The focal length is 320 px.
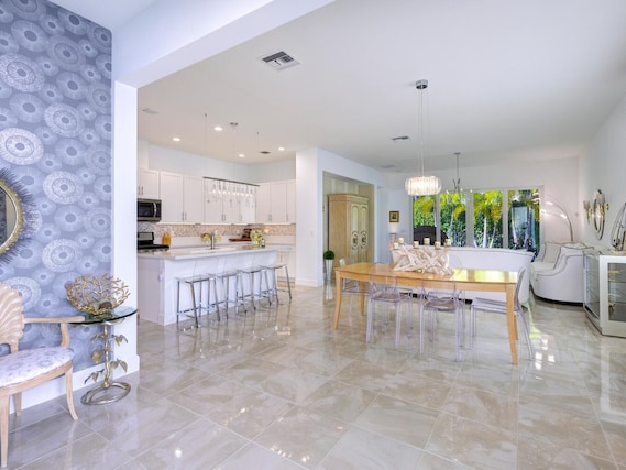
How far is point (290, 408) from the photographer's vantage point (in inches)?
85.6

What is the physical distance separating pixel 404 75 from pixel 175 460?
3811mm

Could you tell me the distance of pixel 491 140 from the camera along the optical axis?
591 cm

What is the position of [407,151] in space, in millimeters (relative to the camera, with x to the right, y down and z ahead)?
(2066, -1819, 6802)

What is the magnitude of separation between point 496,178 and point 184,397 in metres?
8.59

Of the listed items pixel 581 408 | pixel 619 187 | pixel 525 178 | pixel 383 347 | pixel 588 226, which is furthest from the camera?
pixel 525 178

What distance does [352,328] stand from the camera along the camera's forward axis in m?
3.91

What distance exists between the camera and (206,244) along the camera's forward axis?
741 centimetres

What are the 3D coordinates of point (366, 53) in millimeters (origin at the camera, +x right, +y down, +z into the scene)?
(518, -1732, 2998)

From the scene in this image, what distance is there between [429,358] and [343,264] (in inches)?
63.0

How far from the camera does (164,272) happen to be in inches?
166

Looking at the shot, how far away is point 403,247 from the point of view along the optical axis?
383 cm

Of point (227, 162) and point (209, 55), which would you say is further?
point (227, 162)

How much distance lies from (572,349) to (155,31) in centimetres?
470

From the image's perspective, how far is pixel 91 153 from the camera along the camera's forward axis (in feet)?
8.51

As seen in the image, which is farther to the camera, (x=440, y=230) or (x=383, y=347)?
(x=440, y=230)

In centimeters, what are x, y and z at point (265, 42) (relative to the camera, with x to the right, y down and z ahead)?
(-42, -172, 284)

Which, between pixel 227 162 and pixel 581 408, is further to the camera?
pixel 227 162

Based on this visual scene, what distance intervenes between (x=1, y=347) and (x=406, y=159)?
739cm

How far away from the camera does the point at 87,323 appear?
2.26 meters

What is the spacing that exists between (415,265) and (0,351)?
3553 mm

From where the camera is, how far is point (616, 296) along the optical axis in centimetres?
350

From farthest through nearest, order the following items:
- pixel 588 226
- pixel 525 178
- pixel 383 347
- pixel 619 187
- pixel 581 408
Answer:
pixel 525 178 > pixel 588 226 > pixel 619 187 > pixel 383 347 > pixel 581 408
